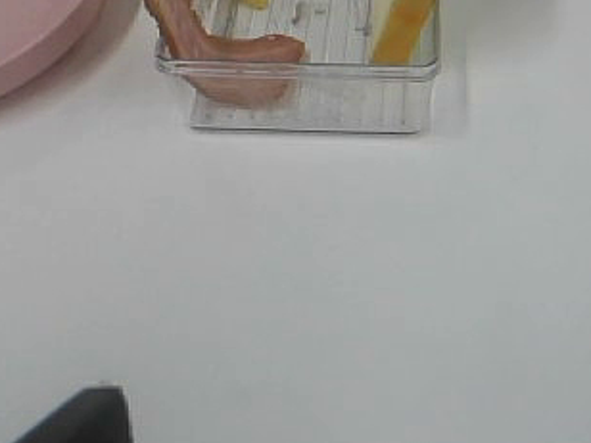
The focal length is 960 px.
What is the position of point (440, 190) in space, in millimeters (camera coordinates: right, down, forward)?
(68, -14, 447)

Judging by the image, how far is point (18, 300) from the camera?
0.430m

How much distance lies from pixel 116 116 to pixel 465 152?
0.176 meters

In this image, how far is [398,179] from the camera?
17.86 inches

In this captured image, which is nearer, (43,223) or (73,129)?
(43,223)

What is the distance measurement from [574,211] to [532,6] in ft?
0.484

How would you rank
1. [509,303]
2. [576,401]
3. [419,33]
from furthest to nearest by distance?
[419,33], [509,303], [576,401]

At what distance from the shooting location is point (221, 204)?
45.3cm

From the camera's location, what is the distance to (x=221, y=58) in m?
0.471

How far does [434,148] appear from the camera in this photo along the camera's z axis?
1.521ft

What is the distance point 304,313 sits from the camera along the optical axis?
0.412 m

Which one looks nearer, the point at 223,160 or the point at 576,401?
the point at 576,401

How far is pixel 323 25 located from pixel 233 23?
49 millimetres

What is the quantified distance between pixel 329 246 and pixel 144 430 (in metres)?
0.111

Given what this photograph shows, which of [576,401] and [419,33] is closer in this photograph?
[576,401]

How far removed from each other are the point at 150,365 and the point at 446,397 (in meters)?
0.121

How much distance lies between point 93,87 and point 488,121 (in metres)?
0.204

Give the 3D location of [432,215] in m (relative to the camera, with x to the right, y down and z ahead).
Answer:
(0.063, -0.003, 0.438)

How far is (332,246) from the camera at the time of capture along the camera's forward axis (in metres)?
0.433

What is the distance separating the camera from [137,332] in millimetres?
414

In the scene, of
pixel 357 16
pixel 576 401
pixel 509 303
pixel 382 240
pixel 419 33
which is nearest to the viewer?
pixel 576 401

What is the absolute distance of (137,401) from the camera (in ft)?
1.293

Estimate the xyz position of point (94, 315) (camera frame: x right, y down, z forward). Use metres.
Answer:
(-0.084, 0.040, 0.421)
